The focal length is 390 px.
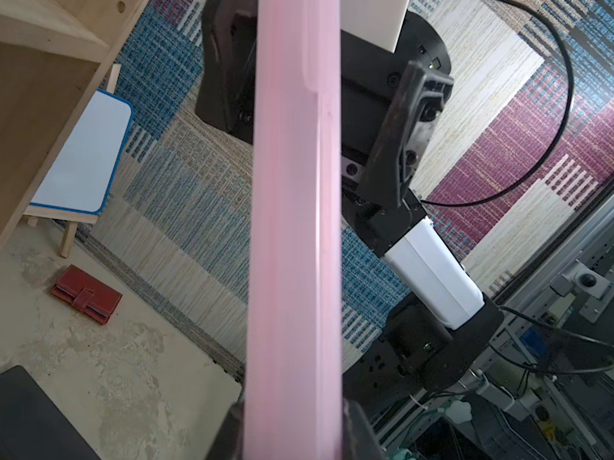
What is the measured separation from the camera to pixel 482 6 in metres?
0.648

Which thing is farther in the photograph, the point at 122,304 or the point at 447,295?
the point at 122,304

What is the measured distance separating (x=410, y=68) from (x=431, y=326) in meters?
0.369

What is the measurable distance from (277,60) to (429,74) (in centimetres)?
12.8

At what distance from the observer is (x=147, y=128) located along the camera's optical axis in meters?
0.767

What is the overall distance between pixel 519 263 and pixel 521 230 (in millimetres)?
61

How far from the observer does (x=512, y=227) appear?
2.429 feet

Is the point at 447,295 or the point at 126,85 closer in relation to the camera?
the point at 447,295

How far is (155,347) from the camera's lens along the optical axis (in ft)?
2.346

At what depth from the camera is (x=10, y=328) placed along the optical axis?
0.549 meters

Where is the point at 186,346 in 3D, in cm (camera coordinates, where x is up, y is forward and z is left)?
(-21.1, 77.2, 24.0)

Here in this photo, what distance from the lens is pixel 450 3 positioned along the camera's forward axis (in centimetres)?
65.3

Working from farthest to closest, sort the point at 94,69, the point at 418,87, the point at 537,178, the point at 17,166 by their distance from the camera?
the point at 537,178 > the point at 17,166 > the point at 94,69 > the point at 418,87

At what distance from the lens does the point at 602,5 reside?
628mm

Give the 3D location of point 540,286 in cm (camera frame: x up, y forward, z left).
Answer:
(-9.3, 72.3, -42.2)

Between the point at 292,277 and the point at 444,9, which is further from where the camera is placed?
the point at 444,9

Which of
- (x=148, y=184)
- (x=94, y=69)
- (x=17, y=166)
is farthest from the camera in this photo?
(x=148, y=184)

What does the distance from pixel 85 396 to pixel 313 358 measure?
611mm

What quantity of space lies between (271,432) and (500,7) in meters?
0.772

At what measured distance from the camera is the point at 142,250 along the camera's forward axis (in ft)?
2.749

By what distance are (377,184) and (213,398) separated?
63.8 cm

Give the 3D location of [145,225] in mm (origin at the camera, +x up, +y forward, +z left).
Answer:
(12, 821, 348)

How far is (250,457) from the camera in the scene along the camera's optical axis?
70 mm
